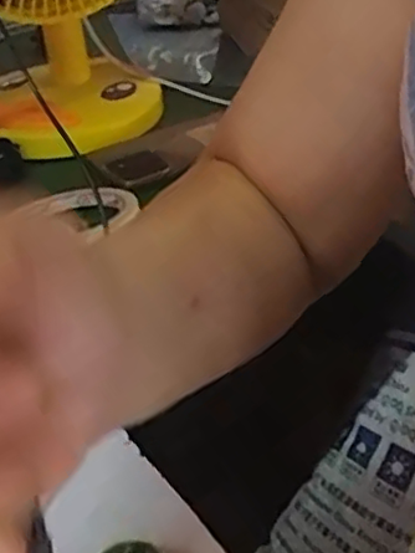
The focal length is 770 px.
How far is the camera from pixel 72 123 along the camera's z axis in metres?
0.644

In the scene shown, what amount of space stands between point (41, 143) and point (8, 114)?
0.070 metres

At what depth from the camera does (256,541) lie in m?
1.030

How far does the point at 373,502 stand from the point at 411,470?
0.060 m

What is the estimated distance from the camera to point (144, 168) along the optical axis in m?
0.608

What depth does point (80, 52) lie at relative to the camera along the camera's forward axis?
0.763 m

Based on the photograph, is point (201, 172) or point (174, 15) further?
point (174, 15)

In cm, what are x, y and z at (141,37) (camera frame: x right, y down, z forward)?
(-8.4, -29.9, 93.2)

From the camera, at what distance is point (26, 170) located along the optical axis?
632 millimetres

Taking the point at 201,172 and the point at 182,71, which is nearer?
the point at 201,172

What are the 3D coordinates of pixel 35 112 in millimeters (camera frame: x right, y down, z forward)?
(-155, -147, 674)

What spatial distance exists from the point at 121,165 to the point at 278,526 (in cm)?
57.8

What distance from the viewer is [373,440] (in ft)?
3.018

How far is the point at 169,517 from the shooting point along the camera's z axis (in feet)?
1.134

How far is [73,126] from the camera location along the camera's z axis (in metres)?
0.644

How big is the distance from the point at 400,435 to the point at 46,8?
605 millimetres

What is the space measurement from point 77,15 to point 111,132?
104 millimetres

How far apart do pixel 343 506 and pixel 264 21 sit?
55.2 cm

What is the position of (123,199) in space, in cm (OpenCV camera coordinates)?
(-6.1, -5.6, 55.2)

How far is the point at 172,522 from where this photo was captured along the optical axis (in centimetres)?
34.5
